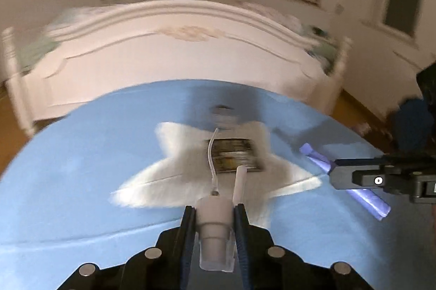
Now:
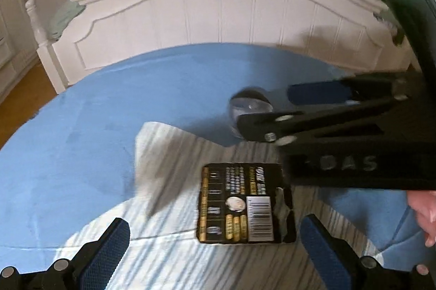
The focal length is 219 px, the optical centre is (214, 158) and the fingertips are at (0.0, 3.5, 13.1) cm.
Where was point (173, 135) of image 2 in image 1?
[181, 128]
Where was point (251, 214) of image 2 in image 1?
[236, 158]
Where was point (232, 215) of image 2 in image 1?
[225, 159]
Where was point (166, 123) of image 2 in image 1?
[174, 122]
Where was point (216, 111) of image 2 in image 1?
[202, 115]
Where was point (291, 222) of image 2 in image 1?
[259, 162]
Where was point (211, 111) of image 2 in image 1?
[199, 116]
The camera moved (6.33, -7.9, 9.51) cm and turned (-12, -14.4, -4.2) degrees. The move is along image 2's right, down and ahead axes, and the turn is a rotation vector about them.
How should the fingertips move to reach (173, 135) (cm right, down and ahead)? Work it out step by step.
Match in image 1: (181, 128)
Lens distortion: small
Corrected for the turn = (181, 128) rotated by (12, 14.4, 4.2) degrees = (240, 79)
Disparity in x = 240 - 173 = 67 px
Pixels from centre = 240 - 214 = 26 px
Depth = (focal length × move right - pixels from centre × move ahead) / disparity = (219 × 6.33 - 26 × 9.51) / 67 = (1386.27 - 247.26) / 67 = 1139.01 / 67 = 17.0 cm
Right of the camera = (x - centre x) × depth / focal length = (173 - 214) × 17.0 / 219 = -3.2 cm
Down from the camera = (y - centre y) × depth / focal length = (135 - 158) × 17.0 / 219 = -1.8 cm
Offset = (right, down, depth) - fingertips = (-3.2, -1.8, 17.0) - (0.0, 3.5, 13.1) = (-3.2, -5.3, 3.9) cm
If I closed now, would that point be between the fingertips? no
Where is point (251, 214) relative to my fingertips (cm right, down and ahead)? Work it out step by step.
Match in image 1: (236, 158)
Lens distortion: small
Corrected for the turn = (236, 158) rotated by (12, 14.4, 4.2) degrees = (297, 114)
Disparity in y = 114 - 214 = -100 px
Pixels from centre = 114 - 158 = -44 px
Depth = (focal length × move down - pixels from centre × move ahead) / disparity = (219 × (-7.9) - (-44) × 9.51) / (-100) = (-1730.1 - (-418.44)) / (-100) = -1311.66 / (-100) = 13.1 cm
Right of the camera ≈ 2.3 cm
Down from the camera ≈ 3.5 cm
Offset = (right, down, depth) - fingertips = (2.3, 3.5, 13.1) - (0.0, 3.5, 13.1) = (2.3, 0.0, 0.0) cm
If I closed now, would that point be between the fingertips? maybe
